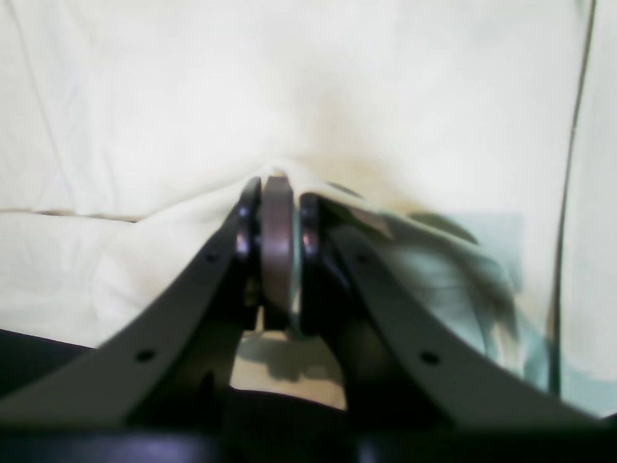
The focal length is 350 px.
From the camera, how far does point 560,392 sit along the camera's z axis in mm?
154

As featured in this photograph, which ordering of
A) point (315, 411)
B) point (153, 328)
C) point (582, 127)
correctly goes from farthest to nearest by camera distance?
point (315, 411), point (582, 127), point (153, 328)

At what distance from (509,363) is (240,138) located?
0.506 feet

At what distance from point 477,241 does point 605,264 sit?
0.047m

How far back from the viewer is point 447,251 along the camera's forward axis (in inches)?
5.60

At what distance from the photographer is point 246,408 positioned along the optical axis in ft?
0.655

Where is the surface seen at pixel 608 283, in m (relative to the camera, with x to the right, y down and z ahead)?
(0.116, 0.020, 0.142)

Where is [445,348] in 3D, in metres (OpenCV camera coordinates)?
(0.023, 0.020, 0.062)

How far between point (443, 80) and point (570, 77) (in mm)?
44

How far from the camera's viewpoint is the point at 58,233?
0.718ft

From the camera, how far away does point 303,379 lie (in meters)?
0.187

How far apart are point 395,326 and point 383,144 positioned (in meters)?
0.108

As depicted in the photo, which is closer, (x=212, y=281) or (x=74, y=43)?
(x=212, y=281)

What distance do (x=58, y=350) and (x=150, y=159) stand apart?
6.41 inches

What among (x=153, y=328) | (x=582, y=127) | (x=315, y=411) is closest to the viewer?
(x=153, y=328)

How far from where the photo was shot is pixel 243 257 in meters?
0.090

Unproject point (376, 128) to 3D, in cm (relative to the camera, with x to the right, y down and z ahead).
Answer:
(2.9, -4.5, 15.7)

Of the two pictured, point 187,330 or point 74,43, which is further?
point 74,43

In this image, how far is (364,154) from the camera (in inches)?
6.29

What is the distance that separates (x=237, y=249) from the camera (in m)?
0.088

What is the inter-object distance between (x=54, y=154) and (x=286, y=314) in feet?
0.675

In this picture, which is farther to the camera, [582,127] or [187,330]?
[582,127]

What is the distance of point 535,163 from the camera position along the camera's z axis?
142 mm
